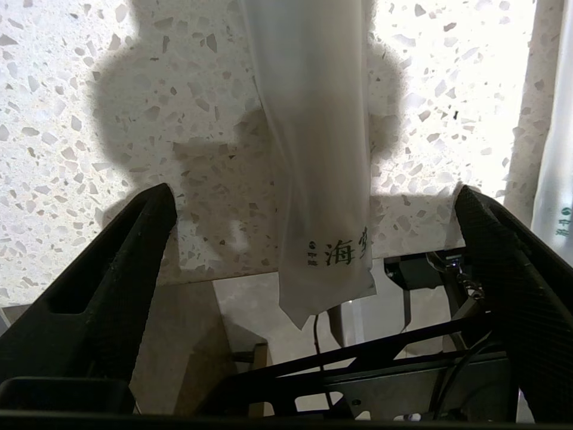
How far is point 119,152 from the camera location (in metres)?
0.121

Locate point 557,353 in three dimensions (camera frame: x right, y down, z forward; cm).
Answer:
(5.8, 3.0, 8.1)

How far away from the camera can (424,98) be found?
115mm

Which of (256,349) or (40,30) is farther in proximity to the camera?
(256,349)

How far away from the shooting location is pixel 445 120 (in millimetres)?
117

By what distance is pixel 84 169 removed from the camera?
0.123 m

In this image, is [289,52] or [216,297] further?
[216,297]

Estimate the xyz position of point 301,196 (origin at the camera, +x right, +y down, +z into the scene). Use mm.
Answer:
(4, -5, 113)

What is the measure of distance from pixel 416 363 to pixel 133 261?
0.222 metres

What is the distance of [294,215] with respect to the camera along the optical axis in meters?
0.116

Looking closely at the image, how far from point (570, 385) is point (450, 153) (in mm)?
70

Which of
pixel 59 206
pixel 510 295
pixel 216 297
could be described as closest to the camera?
pixel 510 295

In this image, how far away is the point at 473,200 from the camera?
0.118 meters

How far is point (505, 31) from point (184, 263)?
4.83 inches

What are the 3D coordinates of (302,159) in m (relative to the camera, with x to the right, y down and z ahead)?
(0.004, -0.016, 0.110)

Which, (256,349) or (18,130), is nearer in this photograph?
(18,130)

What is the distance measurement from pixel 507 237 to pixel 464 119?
3.8 centimetres

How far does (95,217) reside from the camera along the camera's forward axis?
13.0 cm

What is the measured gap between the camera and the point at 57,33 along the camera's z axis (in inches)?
4.18

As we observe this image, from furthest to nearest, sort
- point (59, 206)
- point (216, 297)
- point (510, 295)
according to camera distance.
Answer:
point (216, 297), point (59, 206), point (510, 295)

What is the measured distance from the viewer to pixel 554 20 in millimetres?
105

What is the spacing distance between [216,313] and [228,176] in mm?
1220
